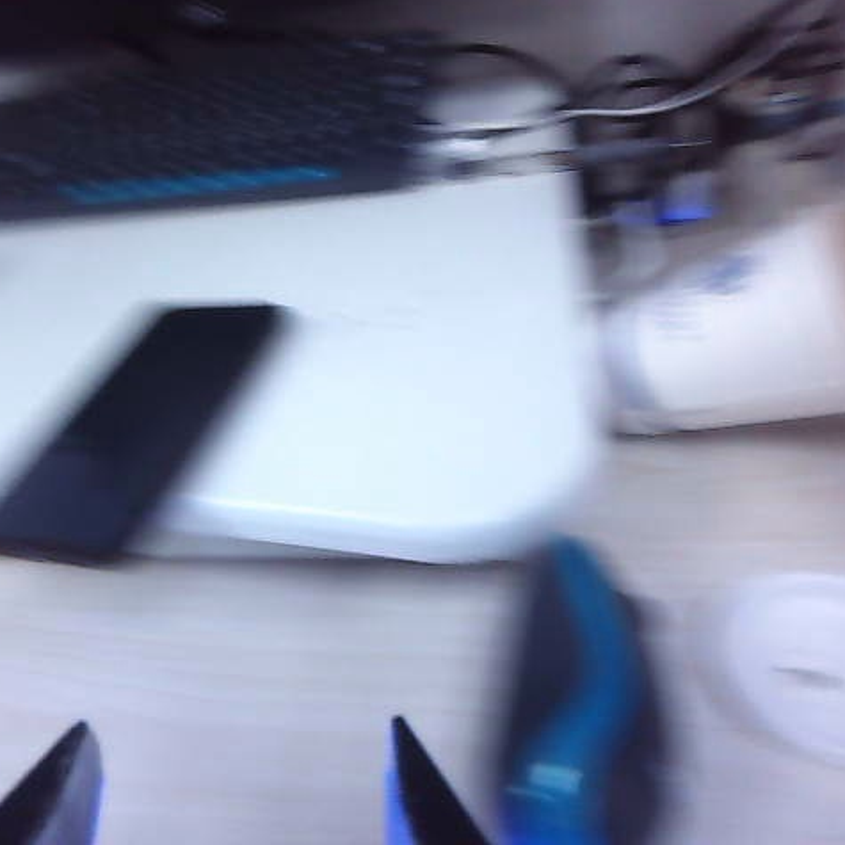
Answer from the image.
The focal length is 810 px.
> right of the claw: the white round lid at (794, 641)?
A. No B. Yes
B.
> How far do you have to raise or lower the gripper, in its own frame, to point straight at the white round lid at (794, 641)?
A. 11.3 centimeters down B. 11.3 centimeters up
A.
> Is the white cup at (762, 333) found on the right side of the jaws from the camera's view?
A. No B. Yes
B.
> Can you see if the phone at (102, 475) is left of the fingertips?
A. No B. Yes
B.
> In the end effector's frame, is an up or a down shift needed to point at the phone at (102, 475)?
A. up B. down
B.
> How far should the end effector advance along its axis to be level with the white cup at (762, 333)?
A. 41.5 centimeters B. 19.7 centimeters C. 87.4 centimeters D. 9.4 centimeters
B.
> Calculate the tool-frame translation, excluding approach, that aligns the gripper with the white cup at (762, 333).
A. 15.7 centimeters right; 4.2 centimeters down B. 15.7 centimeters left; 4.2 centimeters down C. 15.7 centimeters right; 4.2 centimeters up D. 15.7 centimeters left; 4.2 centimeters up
A.
